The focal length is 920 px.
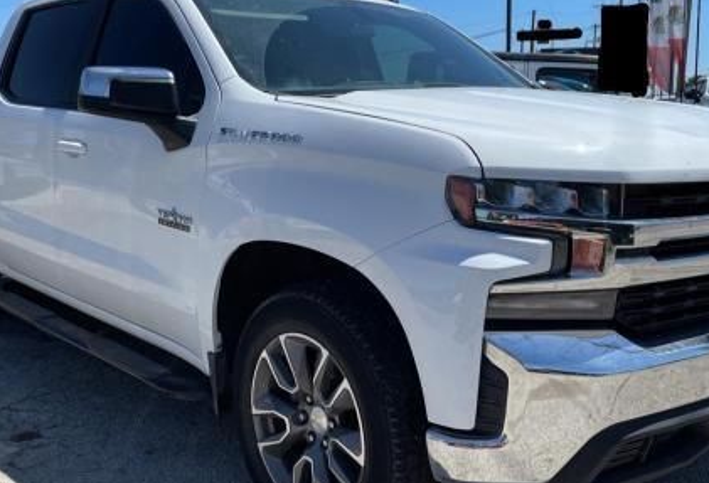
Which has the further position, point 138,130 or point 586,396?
point 138,130

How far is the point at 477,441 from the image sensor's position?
2386 millimetres

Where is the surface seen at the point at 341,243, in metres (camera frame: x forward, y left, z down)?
(2.65, 0.04, 0.00)

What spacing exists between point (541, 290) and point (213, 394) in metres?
1.52

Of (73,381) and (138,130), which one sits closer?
(138,130)

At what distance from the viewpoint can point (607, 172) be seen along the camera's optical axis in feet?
7.66

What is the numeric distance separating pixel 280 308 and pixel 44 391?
7.23 ft

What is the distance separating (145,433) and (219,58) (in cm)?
171

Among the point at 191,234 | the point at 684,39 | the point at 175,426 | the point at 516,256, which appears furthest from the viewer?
the point at 684,39

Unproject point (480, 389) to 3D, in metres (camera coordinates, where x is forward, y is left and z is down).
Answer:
(2.36, -0.33, 0.38)

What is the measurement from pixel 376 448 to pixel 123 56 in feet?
7.16

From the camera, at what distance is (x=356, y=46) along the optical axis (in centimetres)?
382

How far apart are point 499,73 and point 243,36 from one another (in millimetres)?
1332

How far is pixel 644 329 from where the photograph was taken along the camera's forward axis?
8.13 ft

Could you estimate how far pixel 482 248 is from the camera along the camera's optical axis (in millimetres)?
2333

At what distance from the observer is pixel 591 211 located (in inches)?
92.7

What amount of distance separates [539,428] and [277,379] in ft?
3.24

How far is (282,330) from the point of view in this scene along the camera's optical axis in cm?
292

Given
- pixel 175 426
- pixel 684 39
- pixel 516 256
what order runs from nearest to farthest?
pixel 516 256 < pixel 175 426 < pixel 684 39

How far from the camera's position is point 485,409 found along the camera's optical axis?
2368mm

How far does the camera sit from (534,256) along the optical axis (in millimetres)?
2294

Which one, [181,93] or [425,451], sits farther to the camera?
[181,93]

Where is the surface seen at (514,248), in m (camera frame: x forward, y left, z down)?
(2.31, -0.40, 0.02)
